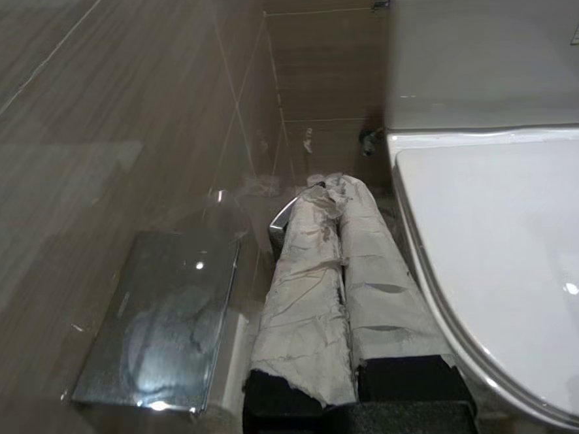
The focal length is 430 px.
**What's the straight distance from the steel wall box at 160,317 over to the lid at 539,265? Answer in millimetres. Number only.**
541

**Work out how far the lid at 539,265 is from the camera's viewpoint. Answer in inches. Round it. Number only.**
25

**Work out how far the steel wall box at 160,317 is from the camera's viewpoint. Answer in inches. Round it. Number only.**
14

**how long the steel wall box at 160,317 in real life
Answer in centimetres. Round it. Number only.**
16

